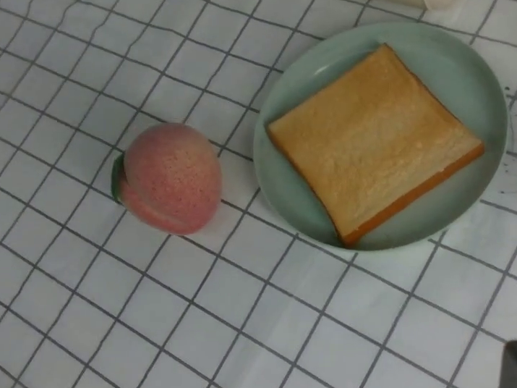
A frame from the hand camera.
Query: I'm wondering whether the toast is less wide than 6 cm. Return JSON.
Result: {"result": false}
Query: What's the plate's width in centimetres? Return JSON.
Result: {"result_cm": 18.6}
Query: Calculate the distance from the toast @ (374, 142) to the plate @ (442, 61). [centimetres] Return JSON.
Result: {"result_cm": 8.8}
